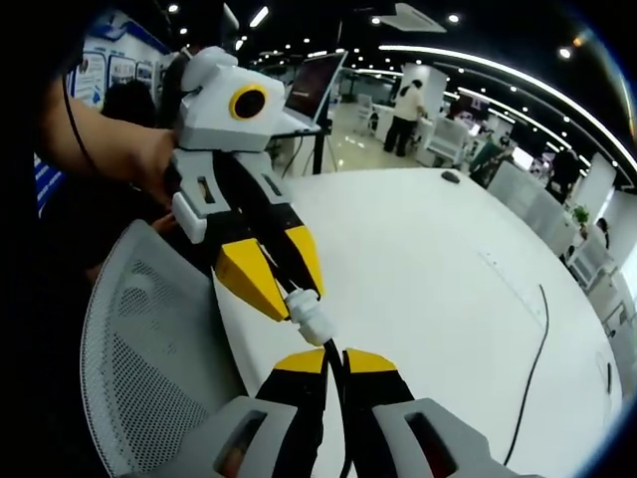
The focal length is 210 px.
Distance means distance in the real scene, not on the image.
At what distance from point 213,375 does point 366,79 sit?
6.565 metres

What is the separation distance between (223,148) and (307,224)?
12.20 inches

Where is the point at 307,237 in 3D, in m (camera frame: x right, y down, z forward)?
(-0.014, -0.007, 0.140)

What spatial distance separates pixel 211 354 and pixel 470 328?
0.413 metres

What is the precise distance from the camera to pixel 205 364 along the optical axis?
20.3 cm

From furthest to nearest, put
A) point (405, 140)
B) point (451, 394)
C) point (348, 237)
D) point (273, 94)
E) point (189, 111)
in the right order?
1. point (405, 140)
2. point (348, 237)
3. point (451, 394)
4. point (273, 94)
5. point (189, 111)

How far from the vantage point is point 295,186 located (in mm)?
549

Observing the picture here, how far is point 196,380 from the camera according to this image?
17.4cm

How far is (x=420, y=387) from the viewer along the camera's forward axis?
22.0 cm

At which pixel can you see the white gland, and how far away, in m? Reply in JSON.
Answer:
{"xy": [311, 319], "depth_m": 0.106}

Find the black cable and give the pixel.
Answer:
(333,351)

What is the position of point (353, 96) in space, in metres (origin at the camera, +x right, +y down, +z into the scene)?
(0.719, -4.193, 4.706)

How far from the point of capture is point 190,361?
185mm

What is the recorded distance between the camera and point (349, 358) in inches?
3.69

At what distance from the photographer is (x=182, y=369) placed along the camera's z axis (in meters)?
0.167

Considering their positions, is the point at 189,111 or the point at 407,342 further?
the point at 407,342

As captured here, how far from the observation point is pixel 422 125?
9.689ft

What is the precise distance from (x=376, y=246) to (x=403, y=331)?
0.603ft
